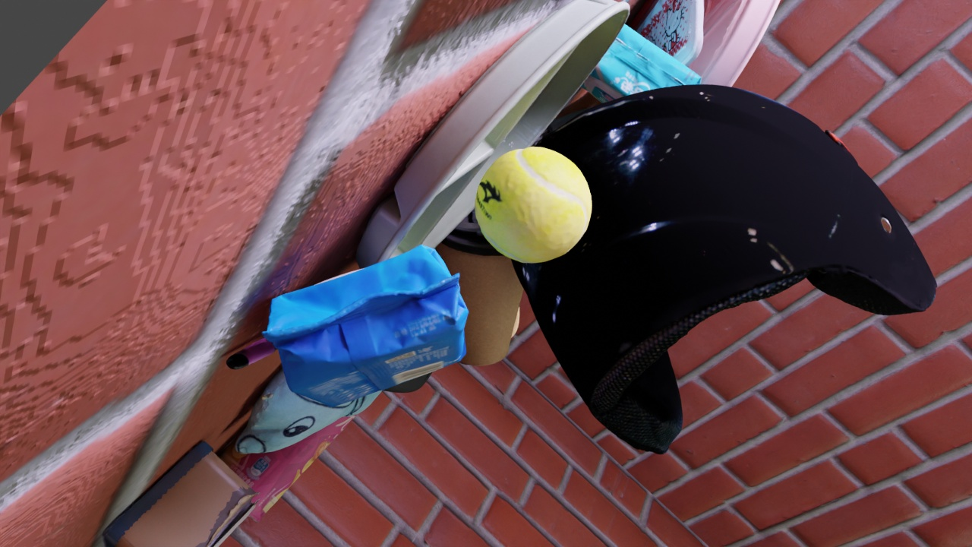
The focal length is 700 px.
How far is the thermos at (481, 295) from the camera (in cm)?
59.3
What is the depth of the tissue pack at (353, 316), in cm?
37.4
